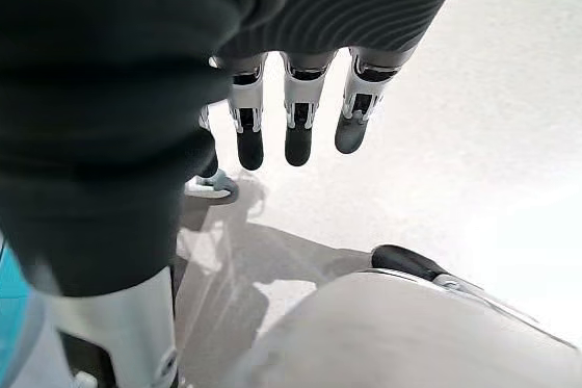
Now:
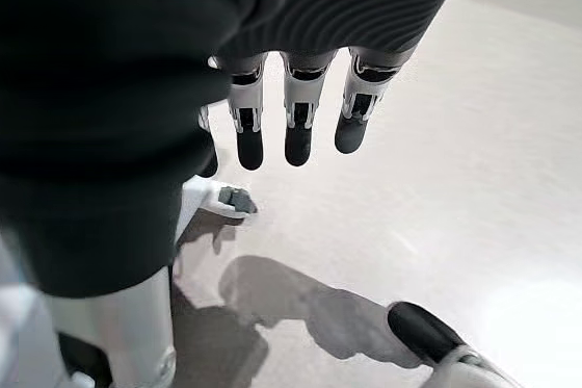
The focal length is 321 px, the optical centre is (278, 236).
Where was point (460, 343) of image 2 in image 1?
[441, 273]
